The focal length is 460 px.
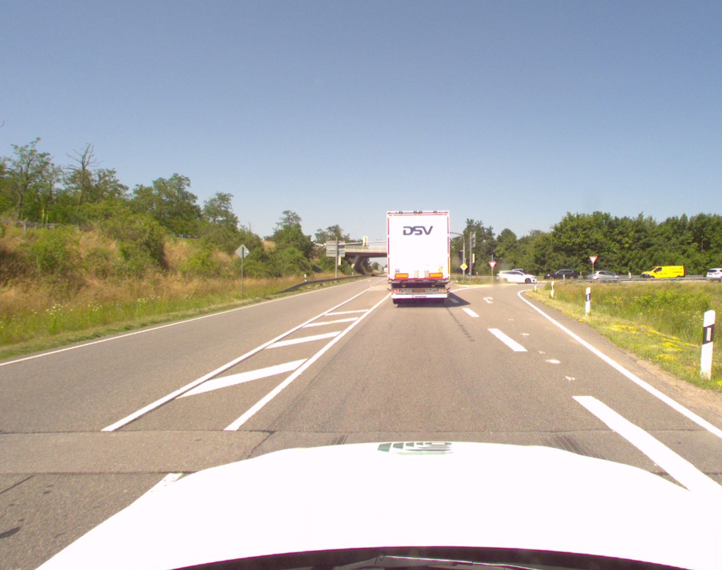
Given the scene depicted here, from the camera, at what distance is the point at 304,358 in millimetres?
8184

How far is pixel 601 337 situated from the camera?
967 centimetres

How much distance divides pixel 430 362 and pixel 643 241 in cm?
6947

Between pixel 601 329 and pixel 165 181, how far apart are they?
262 ft

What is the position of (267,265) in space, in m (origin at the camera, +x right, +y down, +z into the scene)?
(-8.91, -1.93, 46.21)

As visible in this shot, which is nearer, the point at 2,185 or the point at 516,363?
the point at 516,363

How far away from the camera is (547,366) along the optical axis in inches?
275

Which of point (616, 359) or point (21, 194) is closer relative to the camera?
point (616, 359)

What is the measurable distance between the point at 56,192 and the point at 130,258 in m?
25.1

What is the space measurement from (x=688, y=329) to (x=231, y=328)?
39.1ft

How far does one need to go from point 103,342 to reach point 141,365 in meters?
3.65

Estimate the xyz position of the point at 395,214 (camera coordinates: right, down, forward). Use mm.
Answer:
(1514, -2835, 18488)

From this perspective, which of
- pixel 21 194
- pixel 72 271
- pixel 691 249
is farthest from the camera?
pixel 691 249

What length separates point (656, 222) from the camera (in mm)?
67488

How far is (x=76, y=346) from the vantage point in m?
10.8

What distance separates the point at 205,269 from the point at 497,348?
24.5 m

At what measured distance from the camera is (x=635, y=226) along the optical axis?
65696 millimetres

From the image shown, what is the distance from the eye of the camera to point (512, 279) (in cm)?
5104

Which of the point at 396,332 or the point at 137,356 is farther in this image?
the point at 396,332

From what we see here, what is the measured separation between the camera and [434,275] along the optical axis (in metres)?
18.4

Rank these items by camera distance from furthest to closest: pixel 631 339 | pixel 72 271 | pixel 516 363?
1. pixel 72 271
2. pixel 631 339
3. pixel 516 363

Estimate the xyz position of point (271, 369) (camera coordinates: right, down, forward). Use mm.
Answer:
(-1328, 1289, 7315)

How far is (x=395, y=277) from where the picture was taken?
60.9 ft
